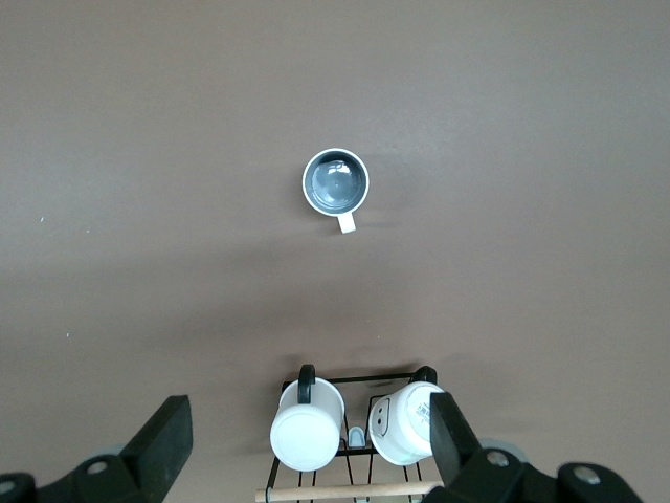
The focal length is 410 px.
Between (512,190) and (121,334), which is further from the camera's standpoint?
(121,334)

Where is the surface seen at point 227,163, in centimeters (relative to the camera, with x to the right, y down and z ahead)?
(-16.0, -13.0, 58.9)

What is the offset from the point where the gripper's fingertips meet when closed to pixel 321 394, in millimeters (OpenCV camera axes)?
(-11, 134, 390)

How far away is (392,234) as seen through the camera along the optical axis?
0.601m

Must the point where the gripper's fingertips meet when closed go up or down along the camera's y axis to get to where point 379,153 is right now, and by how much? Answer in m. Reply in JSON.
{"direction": "up", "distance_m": 0.202}

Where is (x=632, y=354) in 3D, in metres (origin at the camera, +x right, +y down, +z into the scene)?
(0.459, 0.158, 0.624)

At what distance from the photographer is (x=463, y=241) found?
0.600 meters

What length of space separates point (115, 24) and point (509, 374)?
77.5cm

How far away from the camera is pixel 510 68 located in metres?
0.553

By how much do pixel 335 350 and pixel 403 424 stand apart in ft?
0.593

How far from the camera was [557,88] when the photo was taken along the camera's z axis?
556 millimetres

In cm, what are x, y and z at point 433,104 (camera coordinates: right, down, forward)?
(13.5, -20.8, 56.5)

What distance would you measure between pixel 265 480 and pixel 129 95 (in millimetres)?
647

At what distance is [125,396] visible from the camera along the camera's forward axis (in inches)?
26.12

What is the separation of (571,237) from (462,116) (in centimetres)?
24.0

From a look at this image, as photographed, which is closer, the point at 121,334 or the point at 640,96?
the point at 640,96

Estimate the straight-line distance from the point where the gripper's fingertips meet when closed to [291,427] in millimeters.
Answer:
375

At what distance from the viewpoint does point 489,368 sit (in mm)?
635

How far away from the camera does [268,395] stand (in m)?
0.656

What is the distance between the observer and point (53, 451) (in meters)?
0.687

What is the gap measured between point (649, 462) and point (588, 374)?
0.190 m

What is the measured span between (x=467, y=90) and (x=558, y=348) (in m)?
0.413

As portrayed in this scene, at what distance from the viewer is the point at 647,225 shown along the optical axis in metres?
0.587

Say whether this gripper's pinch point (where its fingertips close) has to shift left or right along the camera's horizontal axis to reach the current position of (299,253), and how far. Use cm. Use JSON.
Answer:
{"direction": "left", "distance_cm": 4.6}
